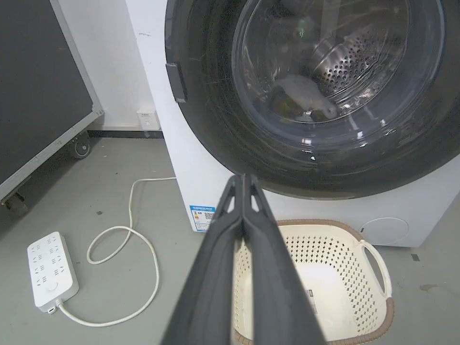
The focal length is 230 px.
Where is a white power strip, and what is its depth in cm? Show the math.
Position in the image: (50, 265)
Edges: (31, 278), (73, 267)
Span in pixels = √((73 − 31)² + (278 − 267)²) = 43 px
Actual span ≈ 11.1 cm
Depth = focal length × actual span / span in pixels = 230 × 11.1 / 43 = 59.4 cm
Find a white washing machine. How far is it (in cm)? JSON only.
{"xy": [340, 97], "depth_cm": 41.2}
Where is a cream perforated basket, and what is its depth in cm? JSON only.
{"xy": [350, 302], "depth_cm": 50.8}
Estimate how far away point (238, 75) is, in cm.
39.0
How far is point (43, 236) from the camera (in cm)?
73.9
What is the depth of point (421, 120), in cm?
35.3
